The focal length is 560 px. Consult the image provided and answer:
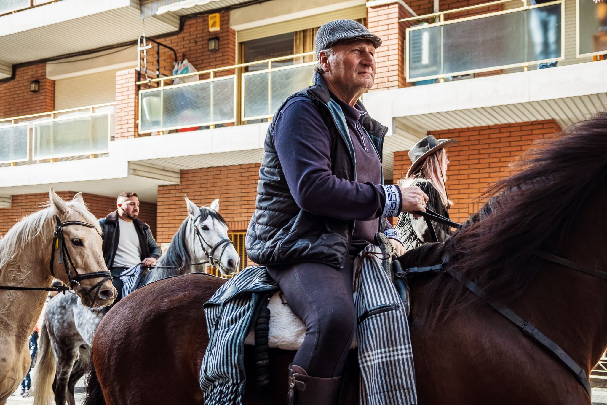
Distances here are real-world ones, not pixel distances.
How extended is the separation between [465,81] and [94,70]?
38.7ft

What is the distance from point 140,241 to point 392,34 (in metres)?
5.91

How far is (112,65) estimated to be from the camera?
16.2 meters

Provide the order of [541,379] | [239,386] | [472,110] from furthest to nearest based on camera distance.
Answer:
[472,110] → [239,386] → [541,379]

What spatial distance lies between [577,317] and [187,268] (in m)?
5.38

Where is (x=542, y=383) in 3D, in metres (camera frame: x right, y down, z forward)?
(0.89, 0.67, 2.06)

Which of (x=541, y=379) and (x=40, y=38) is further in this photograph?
(x=40, y=38)

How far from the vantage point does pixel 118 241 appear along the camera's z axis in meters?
7.34

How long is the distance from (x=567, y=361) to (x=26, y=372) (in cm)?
430

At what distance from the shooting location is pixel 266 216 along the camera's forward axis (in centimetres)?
255

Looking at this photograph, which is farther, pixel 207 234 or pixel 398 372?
pixel 207 234

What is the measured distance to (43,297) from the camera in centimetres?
475

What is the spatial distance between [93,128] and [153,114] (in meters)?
1.89

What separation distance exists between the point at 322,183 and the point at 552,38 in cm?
805

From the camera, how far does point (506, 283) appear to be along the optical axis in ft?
7.36

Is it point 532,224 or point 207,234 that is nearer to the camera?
point 532,224

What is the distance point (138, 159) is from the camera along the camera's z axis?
12.6m

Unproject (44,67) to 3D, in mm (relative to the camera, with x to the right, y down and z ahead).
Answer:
(-8171, -4261, 17516)

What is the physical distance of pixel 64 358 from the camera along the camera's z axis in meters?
6.87

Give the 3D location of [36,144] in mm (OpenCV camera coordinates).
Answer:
(-6804, -1475, 14180)

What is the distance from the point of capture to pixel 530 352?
6.95 ft

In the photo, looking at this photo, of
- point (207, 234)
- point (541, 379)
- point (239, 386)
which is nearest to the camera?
point (541, 379)

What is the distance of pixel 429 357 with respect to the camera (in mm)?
2271
